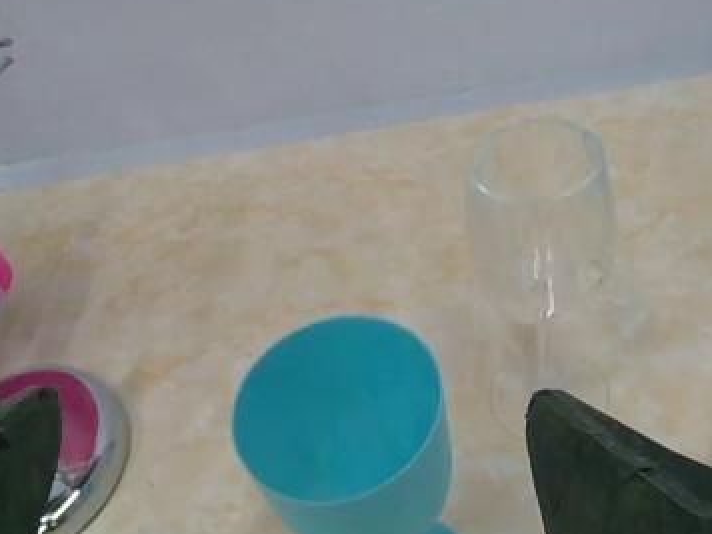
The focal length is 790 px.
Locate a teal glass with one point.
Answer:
(345, 433)

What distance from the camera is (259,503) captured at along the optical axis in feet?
1.49

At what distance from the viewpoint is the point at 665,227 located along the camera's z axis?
0.55 m

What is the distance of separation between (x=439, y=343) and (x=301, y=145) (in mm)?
266

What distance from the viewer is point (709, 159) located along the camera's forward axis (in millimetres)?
585

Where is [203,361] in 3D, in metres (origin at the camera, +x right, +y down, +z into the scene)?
(-0.107, 0.066, 0.542)

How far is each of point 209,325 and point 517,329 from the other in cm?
21.8

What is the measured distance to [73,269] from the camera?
64.1 centimetres

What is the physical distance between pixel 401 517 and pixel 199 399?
0.868 feet

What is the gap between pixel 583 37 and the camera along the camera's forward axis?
661 millimetres

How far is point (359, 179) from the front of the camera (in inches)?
25.57

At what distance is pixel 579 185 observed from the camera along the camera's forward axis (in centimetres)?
34.2

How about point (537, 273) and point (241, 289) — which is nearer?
point (537, 273)

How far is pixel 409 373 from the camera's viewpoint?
1.033 feet

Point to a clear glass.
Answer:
(541, 243)

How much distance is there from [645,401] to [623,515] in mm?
371

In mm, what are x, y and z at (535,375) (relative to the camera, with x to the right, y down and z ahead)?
(108, 66, 481)

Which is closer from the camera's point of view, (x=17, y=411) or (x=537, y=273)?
(x=17, y=411)

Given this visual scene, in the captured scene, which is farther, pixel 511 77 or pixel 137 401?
pixel 511 77
